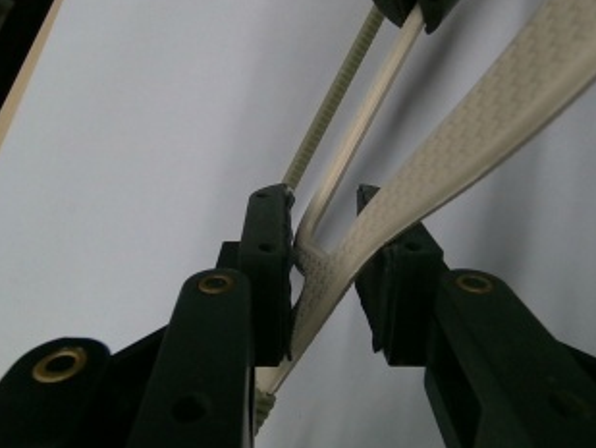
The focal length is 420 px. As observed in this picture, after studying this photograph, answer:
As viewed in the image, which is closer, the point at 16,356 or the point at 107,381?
the point at 107,381

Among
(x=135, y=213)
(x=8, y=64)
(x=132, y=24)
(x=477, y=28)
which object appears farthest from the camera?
(x=8, y=64)

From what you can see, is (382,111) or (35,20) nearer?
(382,111)

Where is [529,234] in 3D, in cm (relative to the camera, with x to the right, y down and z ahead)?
(7.5, 0.3, 13.6)

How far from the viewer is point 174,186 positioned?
0.226m

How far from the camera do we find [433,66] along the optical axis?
17.5 cm

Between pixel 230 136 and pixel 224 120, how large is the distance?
0.012 metres

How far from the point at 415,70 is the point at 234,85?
10.1cm

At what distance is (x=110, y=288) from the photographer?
0.223 m

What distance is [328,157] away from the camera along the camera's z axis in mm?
183

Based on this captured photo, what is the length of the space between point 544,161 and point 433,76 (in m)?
0.058

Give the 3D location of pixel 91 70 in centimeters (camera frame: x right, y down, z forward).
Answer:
(-15.9, -11.8, 32.0)

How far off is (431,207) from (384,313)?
2.8cm

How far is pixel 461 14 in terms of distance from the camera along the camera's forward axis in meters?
0.176

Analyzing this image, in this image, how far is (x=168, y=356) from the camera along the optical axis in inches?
2.33

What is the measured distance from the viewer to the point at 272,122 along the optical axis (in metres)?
0.207

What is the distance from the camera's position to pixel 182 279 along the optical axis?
20.1cm

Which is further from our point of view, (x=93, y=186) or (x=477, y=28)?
(x=93, y=186)

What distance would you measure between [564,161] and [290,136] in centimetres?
11.2

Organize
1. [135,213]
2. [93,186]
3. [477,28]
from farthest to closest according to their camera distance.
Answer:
[93,186] > [135,213] > [477,28]

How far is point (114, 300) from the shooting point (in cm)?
21.9

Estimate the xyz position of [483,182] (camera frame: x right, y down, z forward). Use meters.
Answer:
(0.066, -0.015, 0.149)

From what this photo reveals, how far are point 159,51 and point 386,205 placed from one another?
0.260m
